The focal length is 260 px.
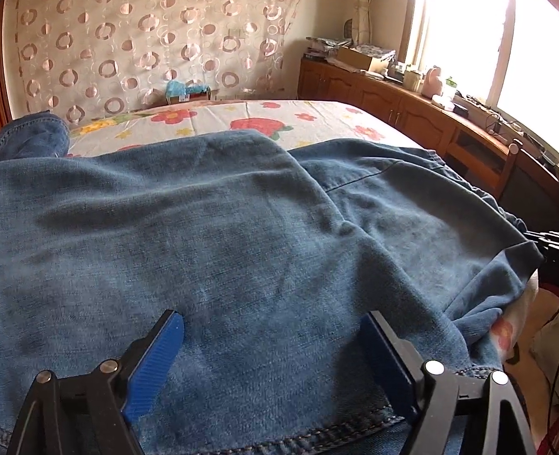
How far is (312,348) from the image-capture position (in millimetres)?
101

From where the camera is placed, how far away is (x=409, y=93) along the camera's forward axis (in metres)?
1.19

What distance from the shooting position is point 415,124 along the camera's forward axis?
3.927ft

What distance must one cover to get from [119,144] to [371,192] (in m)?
0.29

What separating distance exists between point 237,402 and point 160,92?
203.3cm

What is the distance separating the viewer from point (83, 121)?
138.5cm

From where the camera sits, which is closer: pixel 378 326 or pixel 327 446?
pixel 327 446

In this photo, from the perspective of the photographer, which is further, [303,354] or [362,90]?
[362,90]

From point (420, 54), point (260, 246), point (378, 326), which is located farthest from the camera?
point (420, 54)

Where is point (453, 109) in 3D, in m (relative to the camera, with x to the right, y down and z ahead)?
(1.020, -0.720, 1.147)

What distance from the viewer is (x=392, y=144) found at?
345mm

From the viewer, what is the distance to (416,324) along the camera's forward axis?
0.350ft

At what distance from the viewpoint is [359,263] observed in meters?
0.14

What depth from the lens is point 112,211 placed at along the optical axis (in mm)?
137

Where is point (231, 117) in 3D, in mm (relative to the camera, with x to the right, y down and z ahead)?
(-68, -159, 345)

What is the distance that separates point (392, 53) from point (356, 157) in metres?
1.83

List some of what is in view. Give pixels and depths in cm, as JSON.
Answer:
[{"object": "jeans", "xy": [236, 240], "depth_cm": 13.8}, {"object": "patterned curtain", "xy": [145, 53], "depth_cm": 132.6}]

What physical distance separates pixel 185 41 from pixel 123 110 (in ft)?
2.24
